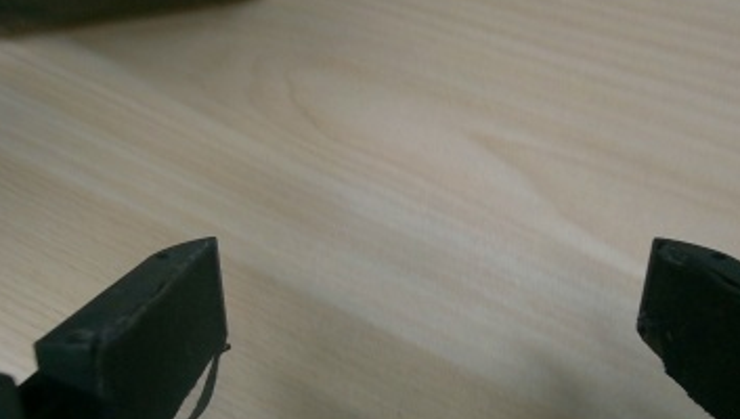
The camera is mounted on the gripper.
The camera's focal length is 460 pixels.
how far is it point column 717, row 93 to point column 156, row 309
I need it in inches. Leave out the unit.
7.3

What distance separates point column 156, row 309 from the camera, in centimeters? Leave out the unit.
6.6

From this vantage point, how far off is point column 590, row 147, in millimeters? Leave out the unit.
144

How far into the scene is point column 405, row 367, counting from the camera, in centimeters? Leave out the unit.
11.3

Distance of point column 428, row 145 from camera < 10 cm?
No

